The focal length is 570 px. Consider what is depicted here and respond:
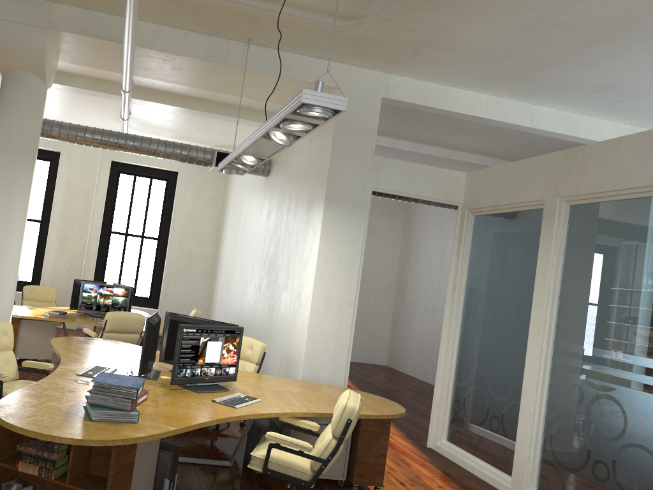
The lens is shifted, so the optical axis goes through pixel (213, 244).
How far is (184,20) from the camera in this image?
622 cm

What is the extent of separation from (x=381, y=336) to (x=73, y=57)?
10.4 meters

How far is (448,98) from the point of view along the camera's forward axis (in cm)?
701

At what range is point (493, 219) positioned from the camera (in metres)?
6.50

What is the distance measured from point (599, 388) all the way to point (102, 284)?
6.70 m

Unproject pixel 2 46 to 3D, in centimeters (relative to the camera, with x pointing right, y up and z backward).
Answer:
(-232, 218, -623)

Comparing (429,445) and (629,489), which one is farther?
(429,445)

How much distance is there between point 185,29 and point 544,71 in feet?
13.1

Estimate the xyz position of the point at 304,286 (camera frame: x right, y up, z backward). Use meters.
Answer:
(1.12, -0.51, -6.96)

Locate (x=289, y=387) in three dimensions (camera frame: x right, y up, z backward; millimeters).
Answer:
(749, -1400, -5554)

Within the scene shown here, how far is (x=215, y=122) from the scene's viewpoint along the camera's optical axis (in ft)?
33.9

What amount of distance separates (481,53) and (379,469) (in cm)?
435

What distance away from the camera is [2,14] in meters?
6.13

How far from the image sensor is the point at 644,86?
20.4 feet

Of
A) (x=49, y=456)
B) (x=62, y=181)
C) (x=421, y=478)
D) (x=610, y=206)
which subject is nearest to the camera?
(x=49, y=456)

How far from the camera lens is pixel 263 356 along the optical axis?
670 centimetres

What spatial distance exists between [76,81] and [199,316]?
4.42 metres

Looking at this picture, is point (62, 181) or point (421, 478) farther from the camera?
point (62, 181)

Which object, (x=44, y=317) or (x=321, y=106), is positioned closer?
(x=321, y=106)

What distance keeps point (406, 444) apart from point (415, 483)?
146cm

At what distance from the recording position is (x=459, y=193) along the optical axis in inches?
276

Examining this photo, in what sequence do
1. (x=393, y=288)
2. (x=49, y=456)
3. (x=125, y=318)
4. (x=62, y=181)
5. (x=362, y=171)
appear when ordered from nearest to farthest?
(x=49, y=456), (x=362, y=171), (x=125, y=318), (x=62, y=181), (x=393, y=288)

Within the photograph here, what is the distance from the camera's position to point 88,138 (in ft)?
29.6
